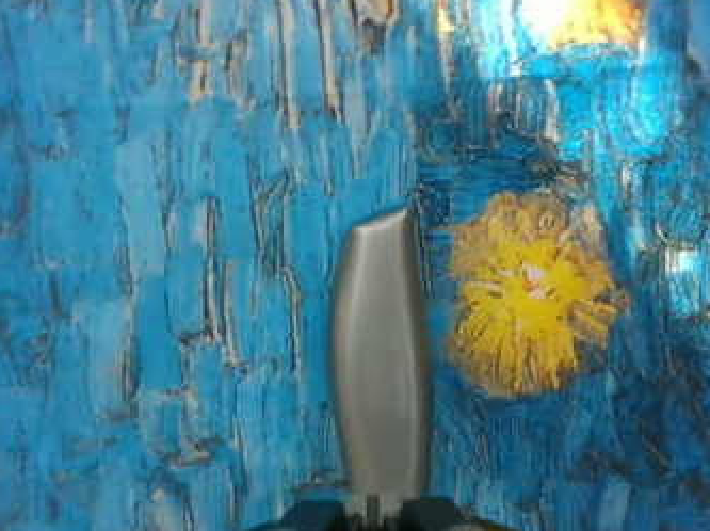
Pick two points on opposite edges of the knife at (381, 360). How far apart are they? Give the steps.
Physical size ≈ 3.2 cm
Endpoints: (330, 364), (428, 358)
Size in the image = √((428 - 330)² + (364 - 358)²) = 98 px
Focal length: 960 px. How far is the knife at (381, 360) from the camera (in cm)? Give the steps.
Distance from the camera = focal length × physical size / size in the image = 960 × 3.2 / 98 = 31.3 cm
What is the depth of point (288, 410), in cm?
32.2
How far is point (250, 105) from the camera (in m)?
0.313
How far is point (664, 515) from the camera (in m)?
0.326
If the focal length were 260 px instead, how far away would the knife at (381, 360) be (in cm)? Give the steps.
Distance from the camera = focal length × physical size / size in the image = 260 × 3.2 / 98 = 8.5 cm
